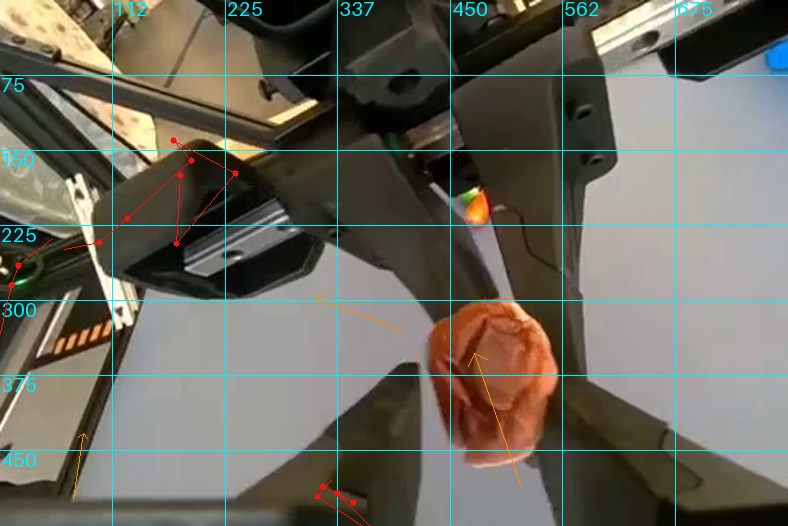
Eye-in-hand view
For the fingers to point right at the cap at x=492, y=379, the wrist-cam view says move up.
